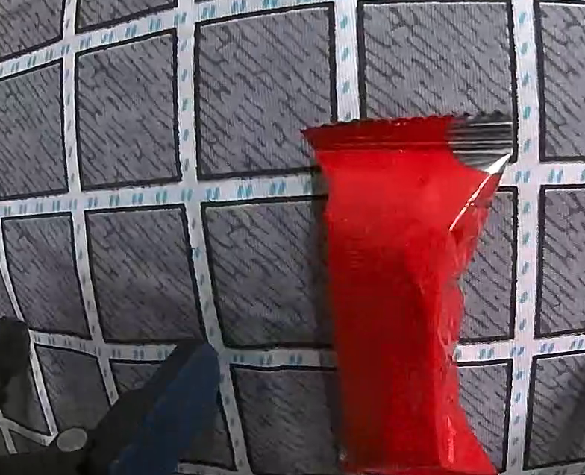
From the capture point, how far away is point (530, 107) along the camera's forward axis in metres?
0.13

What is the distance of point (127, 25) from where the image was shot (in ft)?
0.52

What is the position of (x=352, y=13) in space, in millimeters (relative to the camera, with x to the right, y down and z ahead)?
(17, -73, 138)

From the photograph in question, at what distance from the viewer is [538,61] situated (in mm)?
127

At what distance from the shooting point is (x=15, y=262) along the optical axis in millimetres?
201

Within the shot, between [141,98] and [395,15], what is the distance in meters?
0.10

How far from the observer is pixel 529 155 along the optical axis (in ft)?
0.44

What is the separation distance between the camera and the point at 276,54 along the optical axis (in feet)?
0.48

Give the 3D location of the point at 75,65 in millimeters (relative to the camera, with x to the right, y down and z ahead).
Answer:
(-94, -67, 167)

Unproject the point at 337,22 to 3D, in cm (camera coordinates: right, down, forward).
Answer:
(1.2, -7.0, 14.0)

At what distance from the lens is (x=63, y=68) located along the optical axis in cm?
16.9

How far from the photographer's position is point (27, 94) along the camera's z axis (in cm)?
17.6

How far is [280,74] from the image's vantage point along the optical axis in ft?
0.49
